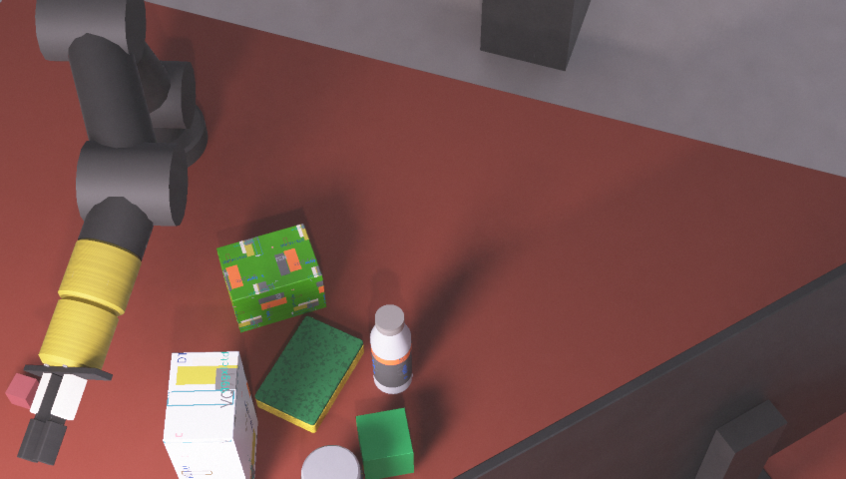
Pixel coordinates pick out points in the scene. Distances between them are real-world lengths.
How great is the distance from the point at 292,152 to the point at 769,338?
77.5 centimetres

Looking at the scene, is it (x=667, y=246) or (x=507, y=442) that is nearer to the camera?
(x=507, y=442)

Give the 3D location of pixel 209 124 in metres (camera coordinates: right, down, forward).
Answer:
(-0.271, -0.146, 1.585)

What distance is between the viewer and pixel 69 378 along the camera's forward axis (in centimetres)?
112.0

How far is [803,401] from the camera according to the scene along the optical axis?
112.9 cm

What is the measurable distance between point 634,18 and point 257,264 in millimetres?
1536

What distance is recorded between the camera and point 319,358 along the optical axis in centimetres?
136.9

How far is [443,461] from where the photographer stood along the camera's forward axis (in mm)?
1327

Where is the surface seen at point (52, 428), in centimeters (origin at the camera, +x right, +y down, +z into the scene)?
(-32.9, 16.8, 111.1)

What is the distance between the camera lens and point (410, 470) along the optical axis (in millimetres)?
1314

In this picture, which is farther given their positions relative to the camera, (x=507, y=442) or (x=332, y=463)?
(x=507, y=442)

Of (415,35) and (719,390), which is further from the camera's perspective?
(415,35)

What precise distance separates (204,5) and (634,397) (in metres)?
2.044

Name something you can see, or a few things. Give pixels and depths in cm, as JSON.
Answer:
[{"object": "bottle", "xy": [391, 350], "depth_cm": 129.3}, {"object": "block", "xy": [22, 390], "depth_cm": 134.9}]

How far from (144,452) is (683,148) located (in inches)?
29.31

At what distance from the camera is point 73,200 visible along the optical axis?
1521 mm

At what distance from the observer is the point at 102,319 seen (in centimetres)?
114.1

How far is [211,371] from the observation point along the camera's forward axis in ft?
3.967
